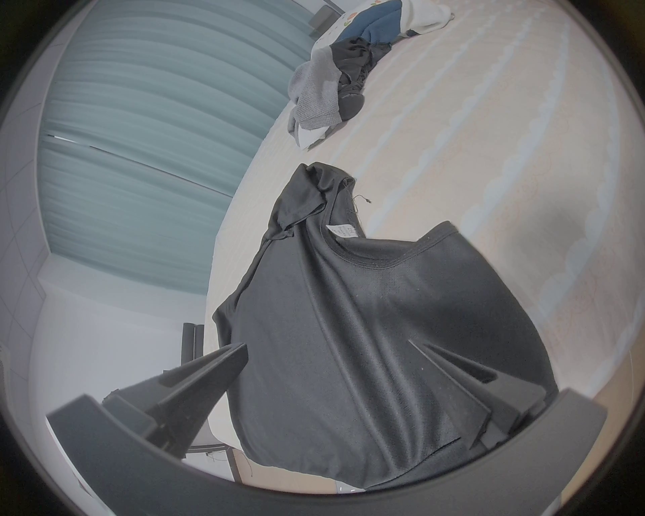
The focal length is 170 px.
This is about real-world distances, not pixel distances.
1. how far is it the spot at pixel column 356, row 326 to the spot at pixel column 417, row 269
~7.4 centimeters
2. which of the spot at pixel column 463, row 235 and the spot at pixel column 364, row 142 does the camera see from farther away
the spot at pixel column 364, row 142
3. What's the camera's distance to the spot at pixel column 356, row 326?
~15.1 centimeters
